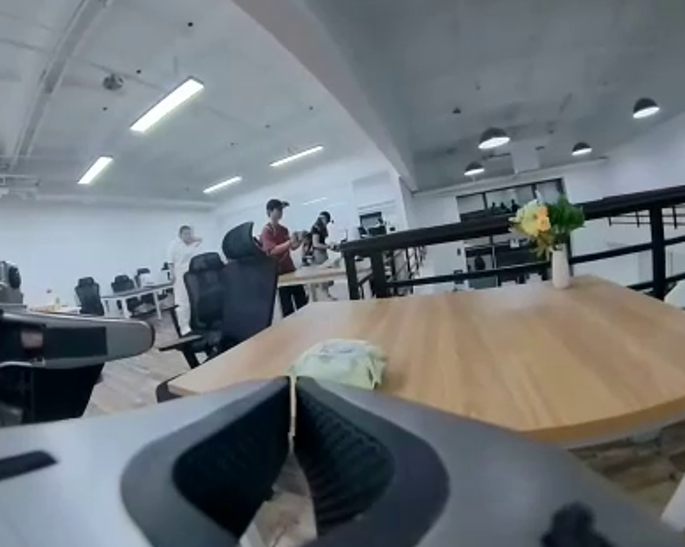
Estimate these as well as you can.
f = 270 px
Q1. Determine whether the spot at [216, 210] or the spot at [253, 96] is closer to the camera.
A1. The spot at [253, 96]

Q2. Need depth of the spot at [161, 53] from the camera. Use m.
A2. 2.16 meters

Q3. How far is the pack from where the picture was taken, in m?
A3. 0.48 meters

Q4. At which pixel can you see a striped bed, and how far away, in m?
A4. No striped bed visible

